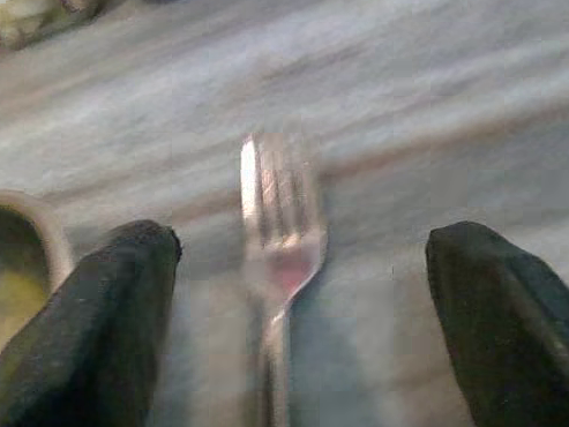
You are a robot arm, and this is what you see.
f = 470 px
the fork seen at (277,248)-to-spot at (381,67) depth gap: 0.046 m
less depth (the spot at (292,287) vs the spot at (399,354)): the spot at (399,354)
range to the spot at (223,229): 0.144 m
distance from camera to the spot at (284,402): 0.099 m
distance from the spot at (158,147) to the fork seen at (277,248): 0.091 m
